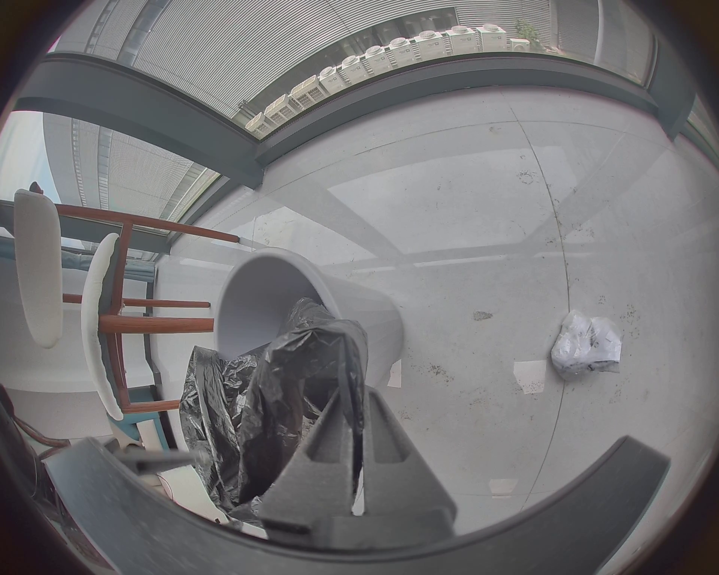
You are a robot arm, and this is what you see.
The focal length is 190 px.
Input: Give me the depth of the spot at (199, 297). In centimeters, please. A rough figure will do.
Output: The depth is 82 cm.
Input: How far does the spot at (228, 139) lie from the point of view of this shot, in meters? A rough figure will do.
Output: I'd say 0.47 m.
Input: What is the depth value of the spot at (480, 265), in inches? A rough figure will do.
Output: 12 in.
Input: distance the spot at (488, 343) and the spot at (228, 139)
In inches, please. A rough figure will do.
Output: Straight line: 35 in.
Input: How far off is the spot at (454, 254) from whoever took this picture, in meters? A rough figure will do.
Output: Around 0.32 m.
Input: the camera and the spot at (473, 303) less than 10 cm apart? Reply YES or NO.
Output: NO.
